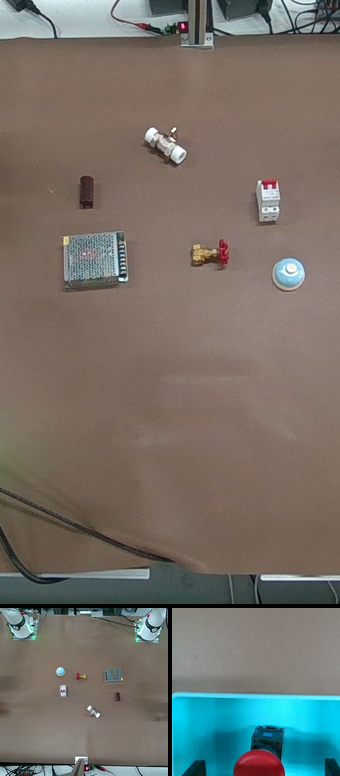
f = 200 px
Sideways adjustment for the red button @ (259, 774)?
4 millimetres to the left.
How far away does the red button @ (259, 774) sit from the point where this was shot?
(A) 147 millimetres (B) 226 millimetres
A
